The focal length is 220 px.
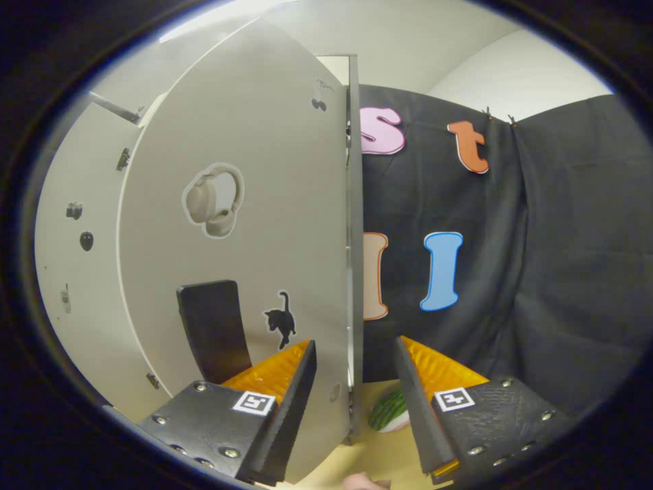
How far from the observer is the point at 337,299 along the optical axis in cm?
28.4

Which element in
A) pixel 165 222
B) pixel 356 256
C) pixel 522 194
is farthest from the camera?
pixel 522 194

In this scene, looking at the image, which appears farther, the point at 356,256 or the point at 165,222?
the point at 356,256

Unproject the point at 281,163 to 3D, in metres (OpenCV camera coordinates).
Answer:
(-0.052, -0.103, 0.225)

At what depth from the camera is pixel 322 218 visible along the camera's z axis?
0.28 meters

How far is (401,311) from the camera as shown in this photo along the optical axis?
663mm

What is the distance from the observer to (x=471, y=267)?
66.1cm

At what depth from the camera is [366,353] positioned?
674 mm

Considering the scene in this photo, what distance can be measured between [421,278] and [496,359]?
0.71 meters

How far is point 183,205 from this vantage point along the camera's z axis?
0.14 m

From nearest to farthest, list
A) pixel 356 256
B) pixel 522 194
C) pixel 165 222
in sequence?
pixel 165 222 < pixel 356 256 < pixel 522 194

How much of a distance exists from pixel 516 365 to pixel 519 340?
147mm

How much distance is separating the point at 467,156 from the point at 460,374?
2.936ft

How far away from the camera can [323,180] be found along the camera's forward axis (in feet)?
0.90

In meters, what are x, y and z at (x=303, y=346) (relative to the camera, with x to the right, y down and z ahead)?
(-0.019, 0.082, 0.141)

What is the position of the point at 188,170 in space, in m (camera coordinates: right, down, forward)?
(-0.108, -0.064, 0.134)

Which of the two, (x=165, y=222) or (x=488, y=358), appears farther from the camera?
(x=488, y=358)

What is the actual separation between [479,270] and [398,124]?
0.69m

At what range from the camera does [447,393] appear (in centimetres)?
5.6

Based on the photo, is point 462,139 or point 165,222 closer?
point 165,222

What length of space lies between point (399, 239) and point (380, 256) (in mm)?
89

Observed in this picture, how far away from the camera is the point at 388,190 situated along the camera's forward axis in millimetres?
644

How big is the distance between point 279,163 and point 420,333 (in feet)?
2.46
